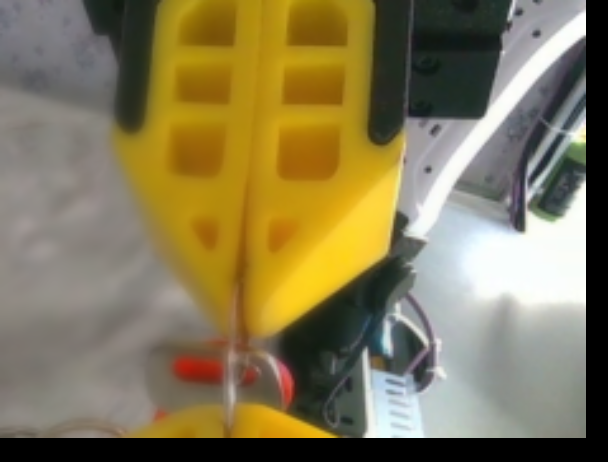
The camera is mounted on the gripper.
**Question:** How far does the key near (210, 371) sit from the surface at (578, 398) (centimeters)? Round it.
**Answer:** 59

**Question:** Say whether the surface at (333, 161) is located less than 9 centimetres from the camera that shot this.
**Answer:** no

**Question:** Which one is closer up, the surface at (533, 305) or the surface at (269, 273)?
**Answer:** surface at (269, 273)

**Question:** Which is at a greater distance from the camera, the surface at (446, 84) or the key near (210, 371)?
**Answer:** surface at (446, 84)

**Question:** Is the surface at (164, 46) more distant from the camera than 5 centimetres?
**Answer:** yes

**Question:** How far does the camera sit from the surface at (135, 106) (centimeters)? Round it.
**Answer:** 11

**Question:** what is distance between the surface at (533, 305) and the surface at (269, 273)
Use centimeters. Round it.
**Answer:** 66

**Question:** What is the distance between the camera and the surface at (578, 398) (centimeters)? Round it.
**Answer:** 62

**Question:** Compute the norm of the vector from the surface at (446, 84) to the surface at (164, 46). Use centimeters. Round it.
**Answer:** 8

